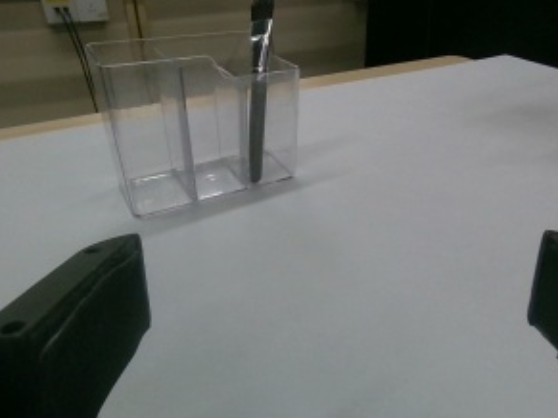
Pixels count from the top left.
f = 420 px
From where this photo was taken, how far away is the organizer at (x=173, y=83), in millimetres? 242 mm.
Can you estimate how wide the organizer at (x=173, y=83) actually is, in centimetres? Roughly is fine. About 13 cm, judging by the image.
